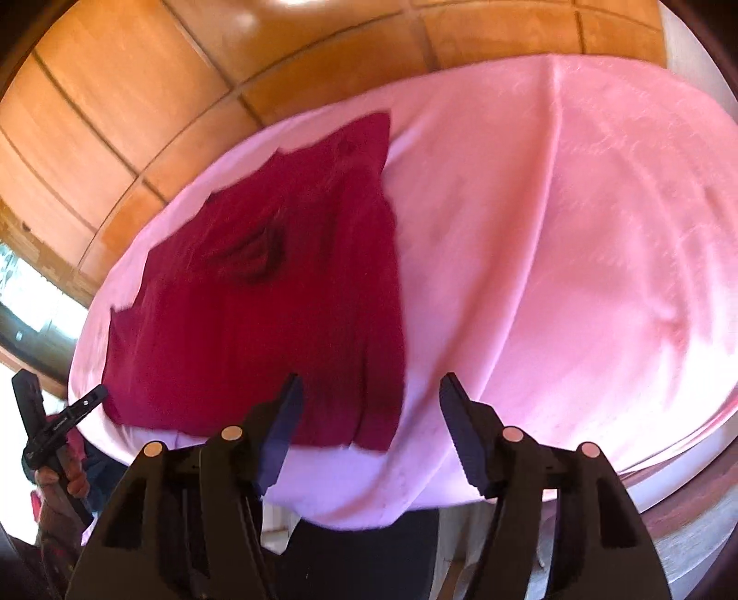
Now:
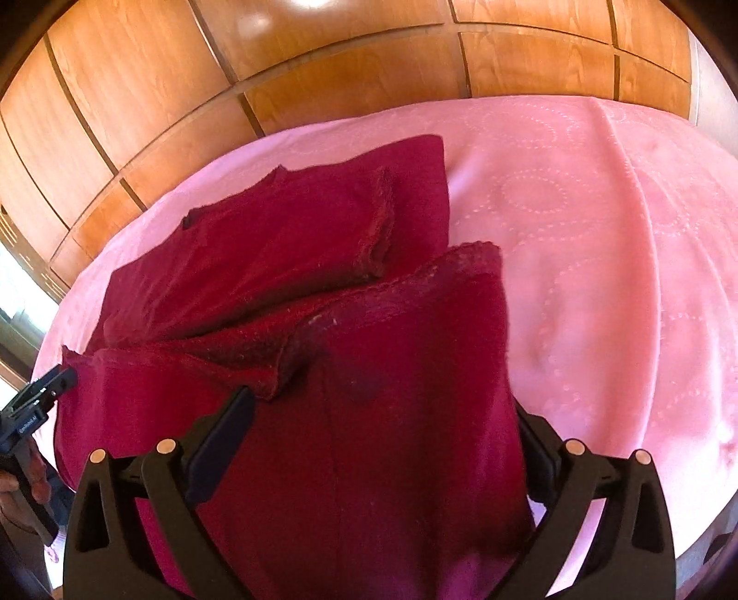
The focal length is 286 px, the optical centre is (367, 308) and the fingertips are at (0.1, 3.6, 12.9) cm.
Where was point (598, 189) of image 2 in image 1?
[522, 129]
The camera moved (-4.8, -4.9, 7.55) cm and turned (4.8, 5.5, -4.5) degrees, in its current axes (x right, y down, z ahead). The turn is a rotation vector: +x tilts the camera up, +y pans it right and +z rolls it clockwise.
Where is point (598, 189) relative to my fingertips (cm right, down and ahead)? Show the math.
Same point in image 1: (522, 129)
Lens distortion: too large to triangulate
Depth ≈ 16.9 cm
Right of the camera ≈ 19.8 cm
Down from the camera ≈ -10.2 cm
Offset = (right, down, depth) - fingertips = (19.8, -10.2, 16.9) - (0.1, 3.6, 12.9) = (19.7, -13.8, 4.0) cm
Between the fingers? no
